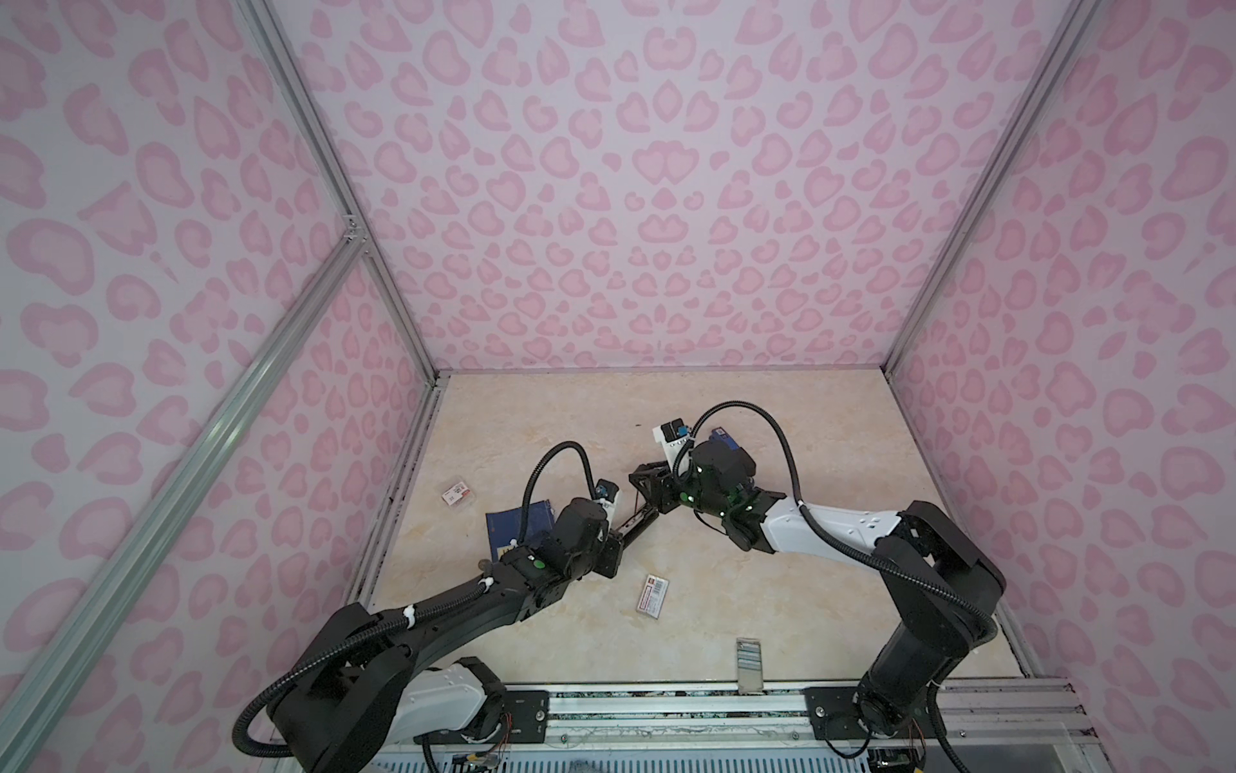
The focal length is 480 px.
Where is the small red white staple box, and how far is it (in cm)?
(458, 492), 97.2 cm
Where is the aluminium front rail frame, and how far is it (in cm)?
(615, 730), 73.8 cm
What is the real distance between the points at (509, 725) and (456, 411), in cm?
68.8
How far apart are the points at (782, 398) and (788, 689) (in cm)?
63.9
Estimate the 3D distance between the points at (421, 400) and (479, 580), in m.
0.792
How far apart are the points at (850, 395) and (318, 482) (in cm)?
116.0
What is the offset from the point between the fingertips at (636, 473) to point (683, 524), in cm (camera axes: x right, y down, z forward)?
9.6, 11.4, 9.7
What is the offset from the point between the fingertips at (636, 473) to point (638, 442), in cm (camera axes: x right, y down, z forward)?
0.5, -4.2, 21.8
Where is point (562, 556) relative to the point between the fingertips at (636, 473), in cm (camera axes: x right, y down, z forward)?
-10.0, 8.6, -21.7
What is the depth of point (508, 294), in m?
1.090
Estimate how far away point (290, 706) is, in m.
0.423
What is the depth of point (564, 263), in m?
1.030
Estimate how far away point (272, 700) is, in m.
0.430
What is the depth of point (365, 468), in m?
0.991
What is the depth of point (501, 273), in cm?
104.9
